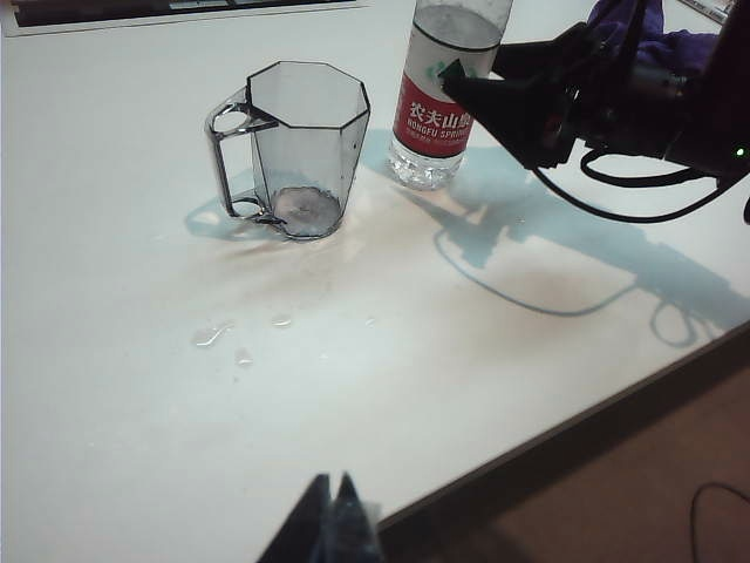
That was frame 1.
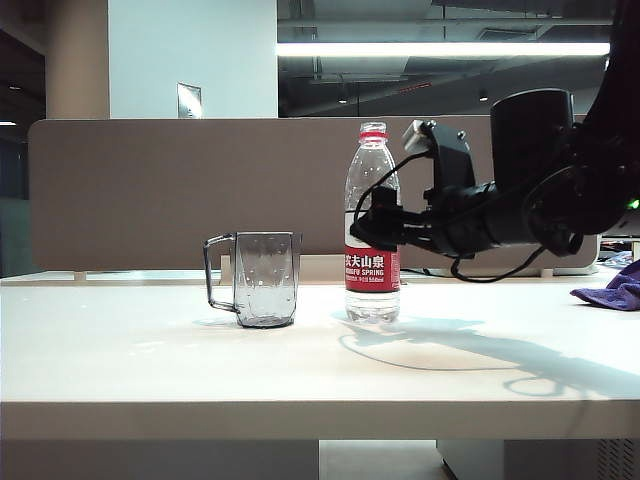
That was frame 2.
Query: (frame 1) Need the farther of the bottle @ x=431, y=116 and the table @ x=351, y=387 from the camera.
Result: bottle
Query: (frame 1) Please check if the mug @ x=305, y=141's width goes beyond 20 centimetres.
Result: Nope
